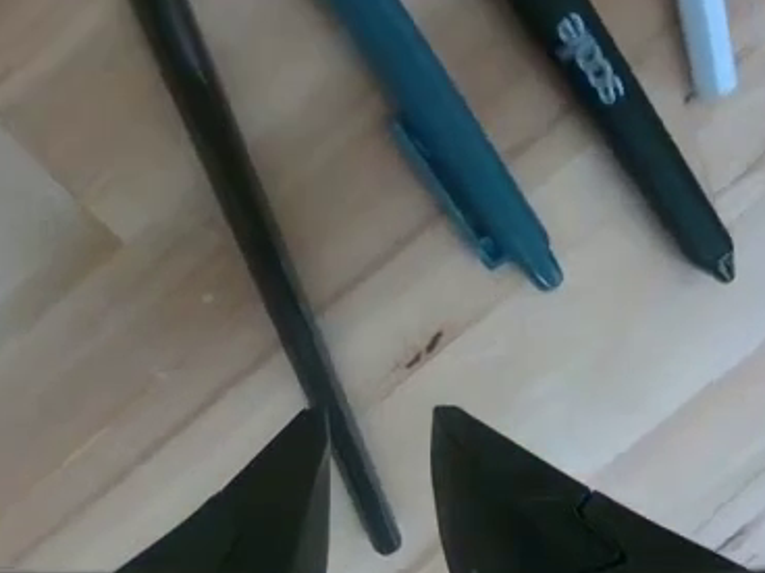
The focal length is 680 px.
Which way to the thin black pencil at pixel (242,231) from the tool tip, left or right? Reply in plain English.
=> In the photo, the thin black pencil at pixel (242,231) is found to the left of the gripper.
Does the extended centerline of the gripper come within 2 centimeters of the teal pen at pixel (423,108)?
=> no
Looking down the gripper's axis, how far ahead of the tips is the teal pen at pixel (423,108)? Answer in cm. Roughly is fine. Reply in plain English.
=> The approach-axis offset between the TCP and the teal pen at pixel (423,108) is 2 centimeters.
you need to point at the thin black pencil at pixel (242,231) - up or down in your camera picture? Reply in plain English.
=> To line up on the thin black pencil at pixel (242,231), the camera view shows the gripper should go up.
